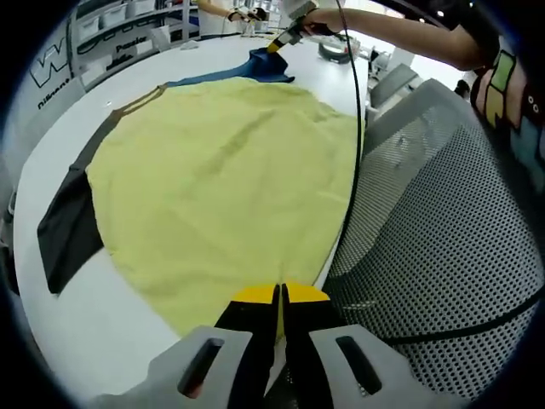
Q: ok so point 214,166 and point 302,142, which one is further away from the camera in this shot
A: point 302,142
Q: How much distance separates the camera from point 155,256, in inches? Say it as you would aloud.
A: four inches
Q: Between point 344,257 and point 206,277, which is nearer the lens?
A: point 206,277
Q: distance camera point 261,212
Use inches. Say it as you would aloud.
A: six inches
Q: From the camera, how far is point 292,219, in inches? Say it as you would aloud.
A: six inches
Q: How long would a straight line from point 292,219 to point 302,142 be, in inches? Say it as you would aloud.
A: four inches
